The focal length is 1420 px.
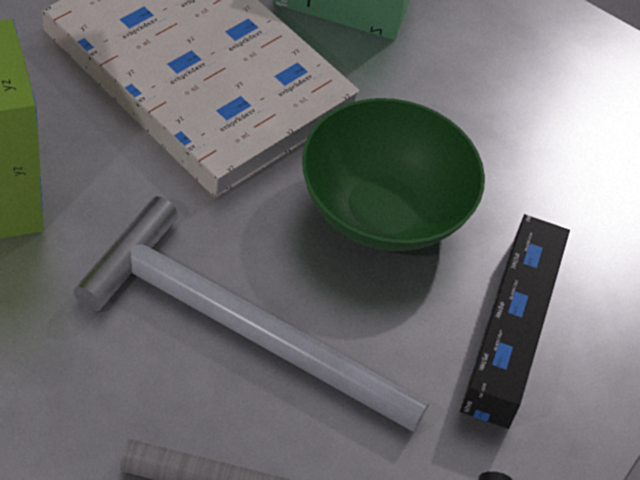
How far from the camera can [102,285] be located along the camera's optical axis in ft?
3.654

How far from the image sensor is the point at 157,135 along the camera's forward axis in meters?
1.231

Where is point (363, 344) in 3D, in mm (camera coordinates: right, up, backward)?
(35, -84, -1140)

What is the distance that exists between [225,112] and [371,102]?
0.127 metres

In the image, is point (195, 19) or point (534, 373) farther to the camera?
point (195, 19)

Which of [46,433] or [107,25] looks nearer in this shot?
[46,433]

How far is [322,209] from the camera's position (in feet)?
3.766

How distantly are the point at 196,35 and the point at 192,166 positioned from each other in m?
0.141

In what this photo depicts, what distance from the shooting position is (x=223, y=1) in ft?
4.302

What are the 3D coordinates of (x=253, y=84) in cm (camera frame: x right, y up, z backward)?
(-5.9, 13.8, -125.5)

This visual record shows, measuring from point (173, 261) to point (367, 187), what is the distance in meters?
0.194

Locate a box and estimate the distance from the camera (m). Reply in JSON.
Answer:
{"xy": [515, 322], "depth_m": 1.124}

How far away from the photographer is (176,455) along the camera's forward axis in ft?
3.393

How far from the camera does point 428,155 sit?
123.8 cm

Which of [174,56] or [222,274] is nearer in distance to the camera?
[222,274]

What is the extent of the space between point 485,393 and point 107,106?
0.429 meters

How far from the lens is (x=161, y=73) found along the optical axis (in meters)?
1.250

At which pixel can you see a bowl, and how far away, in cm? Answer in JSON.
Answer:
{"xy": [392, 173], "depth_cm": 124.3}

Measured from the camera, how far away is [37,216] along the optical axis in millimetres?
1148
